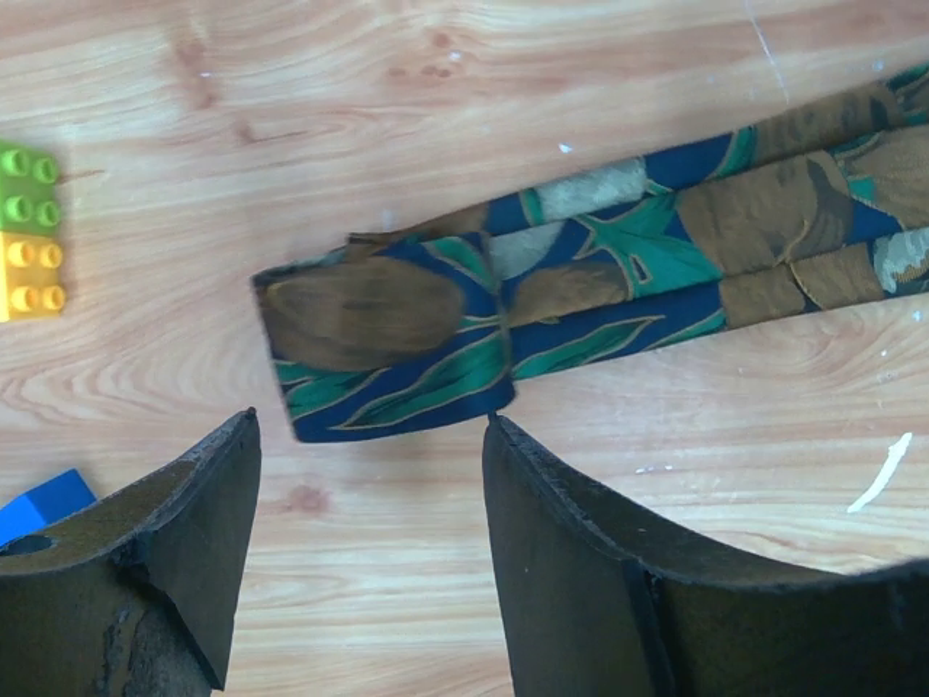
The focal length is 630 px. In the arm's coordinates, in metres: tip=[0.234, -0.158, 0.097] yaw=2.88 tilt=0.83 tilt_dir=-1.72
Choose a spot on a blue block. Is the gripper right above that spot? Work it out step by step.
Blue block: at (60, 497)
Going straight down, the gripper lands at: (385, 406)
Error right in the picture ≈ -0.129 m
Error up in the picture ≈ -0.045 m
Picture right, in the arm's axes = (cos(yaw), sin(yaw)) = (cos(2.88), sin(2.88)) = (-0.966, 0.259)
Picture up, in the arm's axes = (-sin(yaw), cos(yaw)) = (-0.259, -0.966)
Move = error right × picture right + error up × picture up = -0.129 × (-0.966, 0.259) + (-0.045) × (-0.259, -0.966) = (0.136, 0.010) m
New position = tip + move = (0.234, -0.158) + (0.136, 0.010) = (0.370, -0.148) m
Length of the move = √(0.136² + 0.010²) = 0.136 m
Lined up (within 0.02 m)? 0.136 ≥ 0.02, so no
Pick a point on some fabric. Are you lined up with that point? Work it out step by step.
Fabric: at (787, 218)
Going straight down, the gripper lands at: (385, 406)
Error right in the picture ≈ 0.126 m
Error up in the picture ≈ 0.060 m
Picture right, in the arm's axes = (cos(yaw), sin(yaw)) = (cos(2.88), sin(2.88)) = (-0.966, 0.259)
Picture up, in the arm's axes = (-sin(yaw), cos(yaw)) = (-0.259, -0.966)
Move = error right × picture right + error up × picture up = 0.126 × (-0.966, 0.259) + 0.060 × (-0.259, -0.966) = (-0.137, -0.025) m
New position = tip + move = (0.234, -0.158) + (-0.137, -0.025) = (0.097, -0.183) m
Length of the move = √((-0.137)² + (-0.025)²) = 0.139 m
Lined up (within 0.02 m)? 0.139 ≥ 0.02, so no
